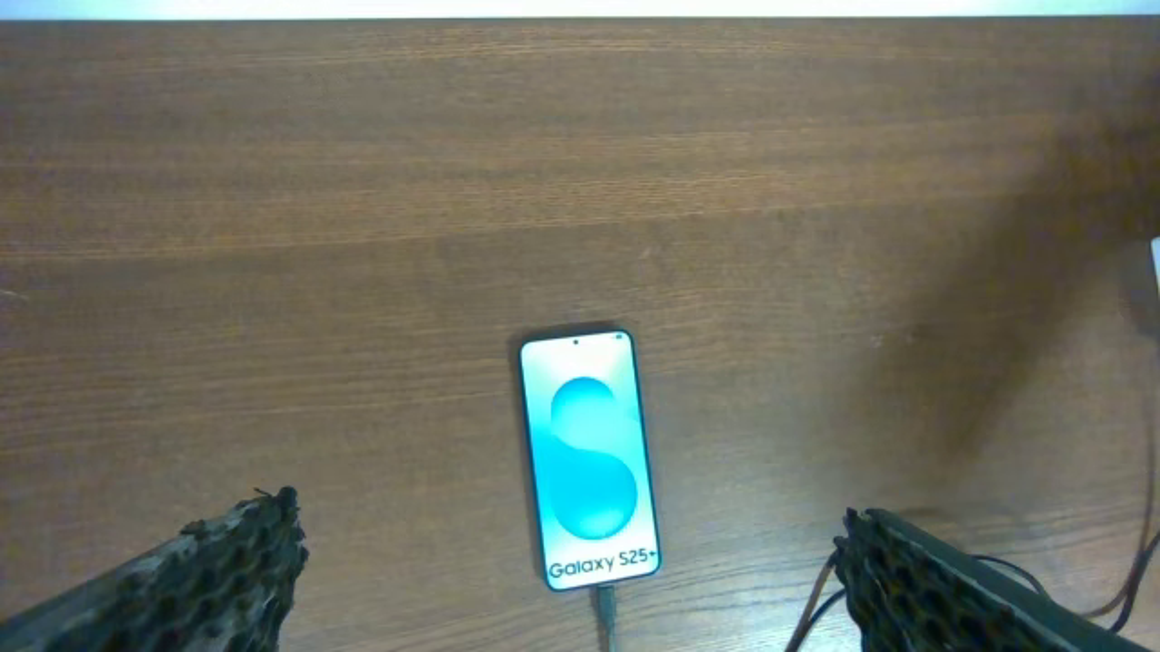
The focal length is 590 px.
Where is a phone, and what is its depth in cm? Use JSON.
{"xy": [577, 368], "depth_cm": 37.8}
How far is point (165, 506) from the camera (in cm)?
33.8
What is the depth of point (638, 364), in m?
0.397
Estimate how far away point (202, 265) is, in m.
0.353
